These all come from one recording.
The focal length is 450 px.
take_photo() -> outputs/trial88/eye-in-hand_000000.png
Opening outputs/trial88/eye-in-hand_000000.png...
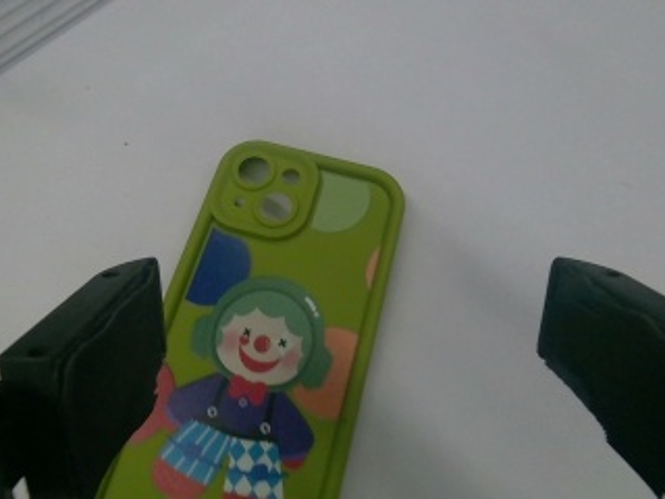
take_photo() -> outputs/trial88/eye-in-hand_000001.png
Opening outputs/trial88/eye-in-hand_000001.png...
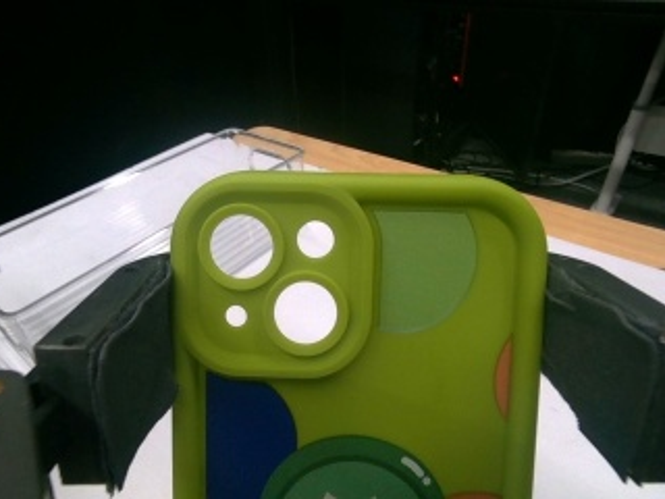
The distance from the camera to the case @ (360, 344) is 3.4 inches.
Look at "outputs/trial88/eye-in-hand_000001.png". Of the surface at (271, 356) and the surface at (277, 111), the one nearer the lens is the surface at (271, 356).
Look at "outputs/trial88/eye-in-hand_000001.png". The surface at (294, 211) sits 3.5 inches from the camera.
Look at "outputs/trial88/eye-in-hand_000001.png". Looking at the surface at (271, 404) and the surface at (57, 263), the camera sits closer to the surface at (271, 404).
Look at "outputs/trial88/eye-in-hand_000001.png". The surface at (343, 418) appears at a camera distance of 3.6 inches.
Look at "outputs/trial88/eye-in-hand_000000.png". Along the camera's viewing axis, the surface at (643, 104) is 8.6 inches out.
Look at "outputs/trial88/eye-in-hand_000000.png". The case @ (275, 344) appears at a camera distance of 6.2 inches.
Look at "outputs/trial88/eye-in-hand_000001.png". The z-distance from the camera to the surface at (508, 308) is 3.5 inches.
